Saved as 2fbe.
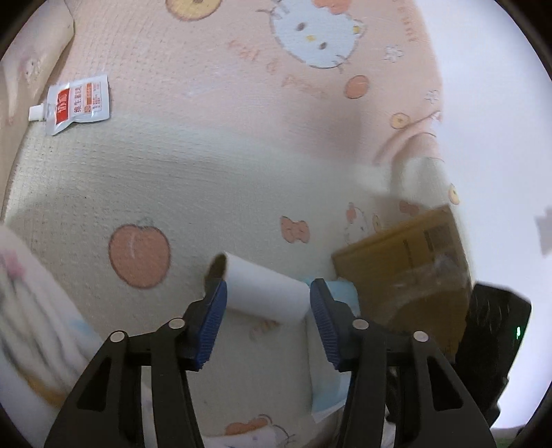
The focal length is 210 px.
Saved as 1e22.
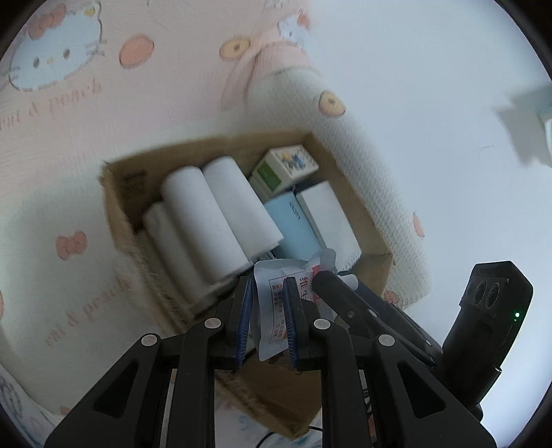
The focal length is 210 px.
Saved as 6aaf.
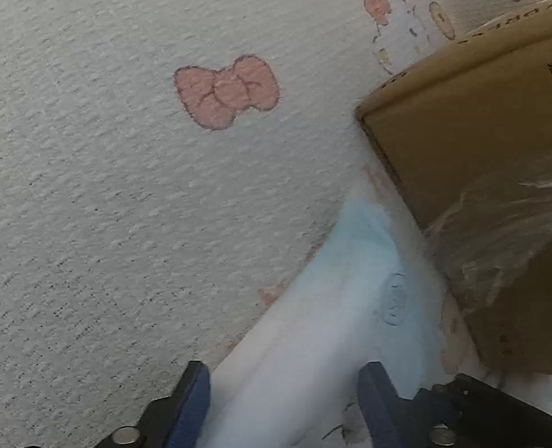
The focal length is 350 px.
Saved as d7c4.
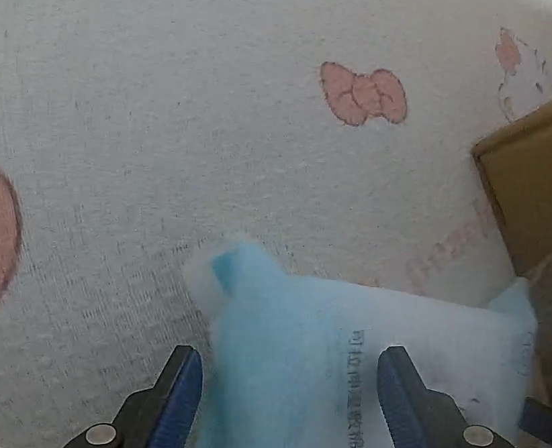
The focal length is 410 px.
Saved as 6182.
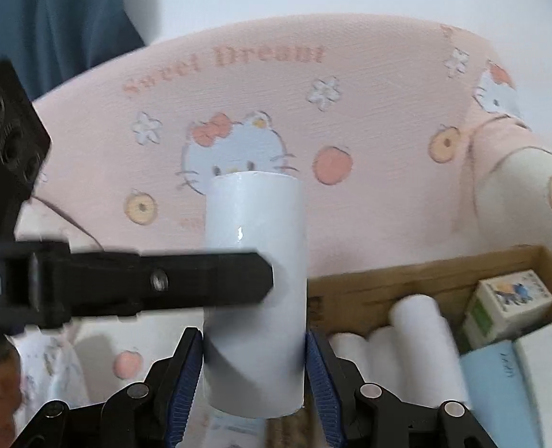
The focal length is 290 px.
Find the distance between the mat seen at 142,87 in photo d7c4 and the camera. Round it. 15 centimeters
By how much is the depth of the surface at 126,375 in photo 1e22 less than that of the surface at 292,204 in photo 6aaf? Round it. 12 centimeters
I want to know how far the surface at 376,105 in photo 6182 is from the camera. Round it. 39 centimeters
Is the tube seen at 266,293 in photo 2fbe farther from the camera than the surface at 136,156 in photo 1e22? yes
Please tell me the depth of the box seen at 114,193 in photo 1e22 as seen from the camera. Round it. 11 centimeters
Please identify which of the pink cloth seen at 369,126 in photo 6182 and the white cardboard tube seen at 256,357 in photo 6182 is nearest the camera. the white cardboard tube
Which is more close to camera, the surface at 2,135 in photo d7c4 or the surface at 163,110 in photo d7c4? the surface at 2,135 in photo d7c4
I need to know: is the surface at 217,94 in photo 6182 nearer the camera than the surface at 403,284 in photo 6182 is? no
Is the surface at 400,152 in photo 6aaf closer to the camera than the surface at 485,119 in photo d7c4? yes
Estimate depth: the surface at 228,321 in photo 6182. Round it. 11 centimeters
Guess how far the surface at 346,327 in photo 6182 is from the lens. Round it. 25 centimeters
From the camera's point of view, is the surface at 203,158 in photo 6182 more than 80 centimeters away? no
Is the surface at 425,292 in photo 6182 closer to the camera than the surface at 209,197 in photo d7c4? no
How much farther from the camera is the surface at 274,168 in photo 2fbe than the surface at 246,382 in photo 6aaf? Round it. 17 centimeters
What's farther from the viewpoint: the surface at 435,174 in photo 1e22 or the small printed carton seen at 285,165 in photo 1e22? the surface at 435,174 in photo 1e22
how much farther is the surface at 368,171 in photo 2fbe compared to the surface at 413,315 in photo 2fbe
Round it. 33 centimeters
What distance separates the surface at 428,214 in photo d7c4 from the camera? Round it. 20 centimeters
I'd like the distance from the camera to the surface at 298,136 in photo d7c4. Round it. 18 centimeters
